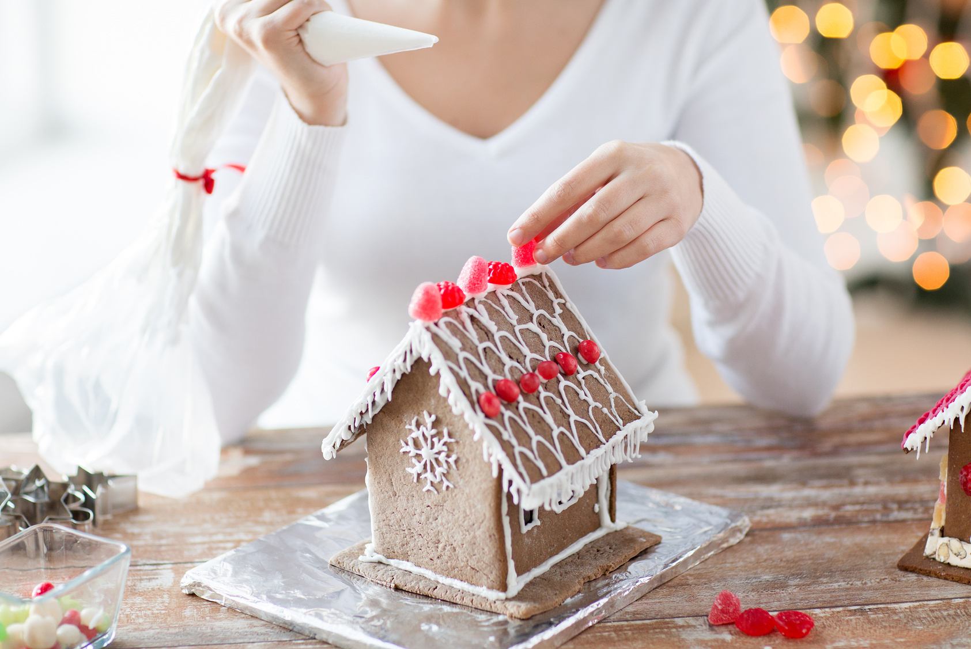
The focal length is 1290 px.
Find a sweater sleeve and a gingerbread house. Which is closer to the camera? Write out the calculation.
Sweater sleeve: at (262, 269), depth: about 96.3 cm
Gingerbread house: at (494, 446), depth: about 70.0 cm
Compare the depths: 70.0 < 96.3
Answer: gingerbread house
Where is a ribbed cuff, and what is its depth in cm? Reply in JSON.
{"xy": [722, 242], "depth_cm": 90.3}
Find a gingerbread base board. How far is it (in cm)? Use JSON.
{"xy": [531, 593], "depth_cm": 73.3}
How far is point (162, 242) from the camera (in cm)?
89.3
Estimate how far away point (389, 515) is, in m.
0.773
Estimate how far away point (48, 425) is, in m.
0.918
